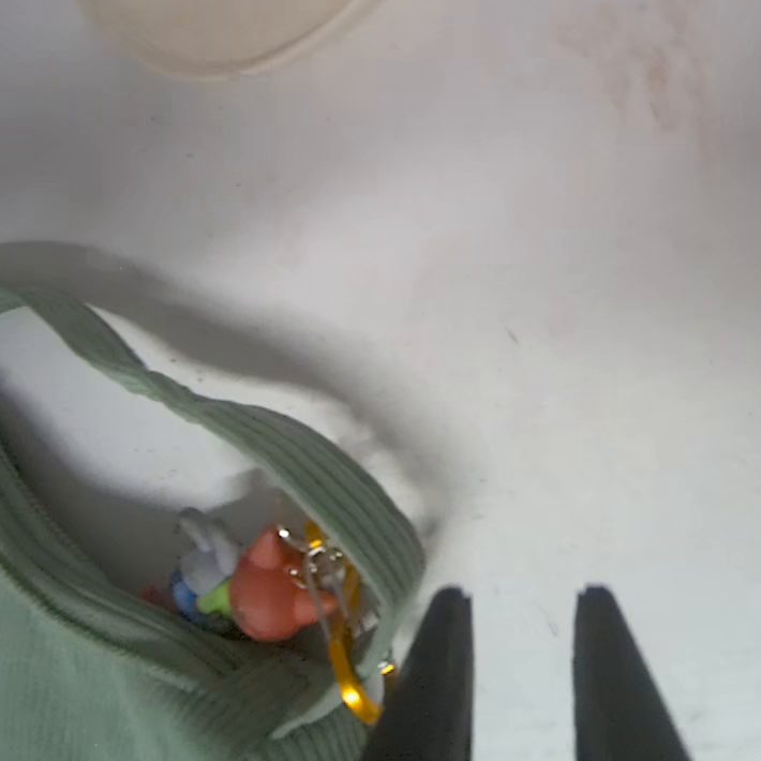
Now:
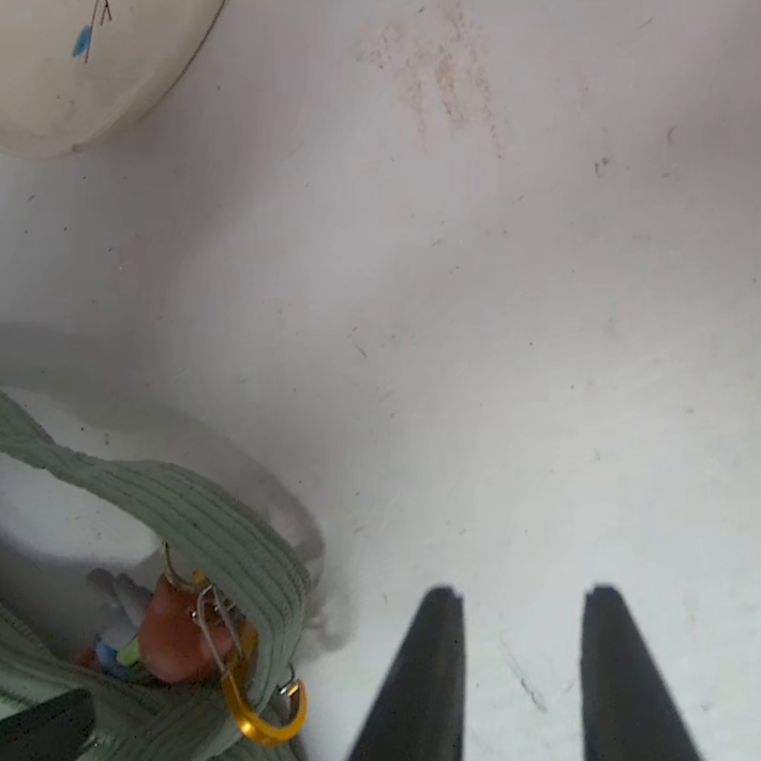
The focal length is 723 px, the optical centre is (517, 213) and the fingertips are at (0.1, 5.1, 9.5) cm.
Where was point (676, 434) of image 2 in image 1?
out of view
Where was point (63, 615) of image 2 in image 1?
[123, 548]
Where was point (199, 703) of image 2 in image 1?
[279, 665]
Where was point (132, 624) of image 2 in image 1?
[221, 571]
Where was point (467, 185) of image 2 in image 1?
[663, 191]
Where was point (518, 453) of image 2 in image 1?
[675, 472]
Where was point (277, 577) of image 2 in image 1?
[399, 551]
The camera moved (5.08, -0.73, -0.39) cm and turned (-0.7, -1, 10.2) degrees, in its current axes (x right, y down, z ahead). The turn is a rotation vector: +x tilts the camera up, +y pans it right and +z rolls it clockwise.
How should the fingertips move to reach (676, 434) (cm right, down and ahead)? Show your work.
In image 1: out of view, so can't triangulate
Estimated depth ~ 16.0 cm
Right of the camera ~ 3.5 cm
Down from the camera ~ 4.6 cm
Offset = (right, down, depth) - fingertips = (3.5, 4.6, 16.0) - (0.1, 5.1, 9.5) = (3.4, -0.5, 6.5) cm
Would closing now pinch that exact spot? no
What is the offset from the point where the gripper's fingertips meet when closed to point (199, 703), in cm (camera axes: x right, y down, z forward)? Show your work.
In image 1: (279, 665)
Lens distortion: small
Corrected for the turn = (279, 665) rotated by (0.7, 1, -10.2) degrees = (376, 684)
Disparity in x = 376 - 199 = 177 px
Pixels from centre = 376 - 517 = -141 px
Depth = (focal length * move right - pixels from centre * move ahead) / disparity = (723 * 5.08 - (-141) * (-0.39)) / 177 = (3672.84 - 54.99) / 177 = 3617.85 / 177 = 20.4 cm
Right of the camera ~ -9.0 cm
Down from the camera ~ 12.9 cm
Offset = (right, down, depth) - fingertips = (-9.0, 12.9, 20.4) - (0.1, 5.1, 9.5) = (-9.1, 7.8, 10.9) cm
Would closing now pinch that exact spot? no
